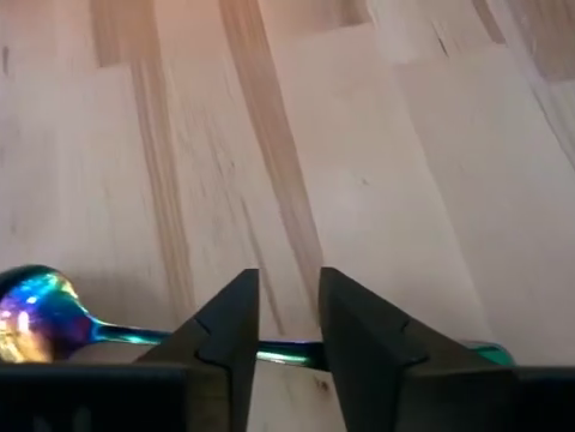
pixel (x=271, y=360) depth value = 109 mm
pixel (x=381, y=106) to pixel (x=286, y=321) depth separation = 23 mm
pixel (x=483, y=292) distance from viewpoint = 117 mm
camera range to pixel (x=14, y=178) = 130 mm
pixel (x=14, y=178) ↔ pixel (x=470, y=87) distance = 164 mm
